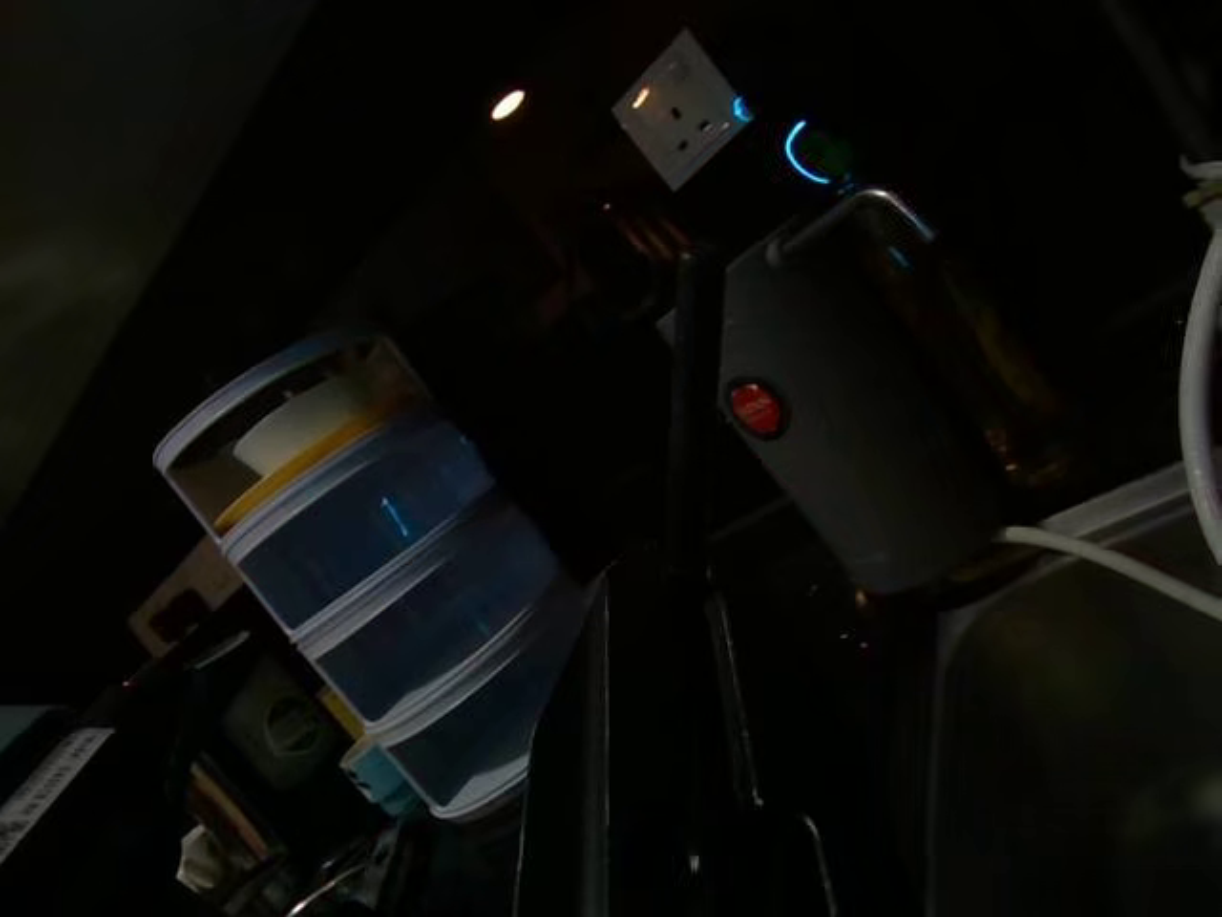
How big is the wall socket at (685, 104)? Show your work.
Physical size ~ 7.9 cm
Opposite edges: (637, 144), (722, 75)
Size in the image = sqrt((722 - 637)**2 + (144 - 75)**2) = 109 px
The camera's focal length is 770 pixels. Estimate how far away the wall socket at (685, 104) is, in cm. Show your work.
Depth = focal length * physical size / size in the image = 770 * 7.9 / 109 = 55.8 cm
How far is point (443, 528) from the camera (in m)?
0.641
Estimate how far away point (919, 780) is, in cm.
38.4
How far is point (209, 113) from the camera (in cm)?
55.6
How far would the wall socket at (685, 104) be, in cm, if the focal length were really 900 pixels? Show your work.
Depth = focal length * physical size / size in the image = 900 * 7.9 / 109 = 65.2 cm
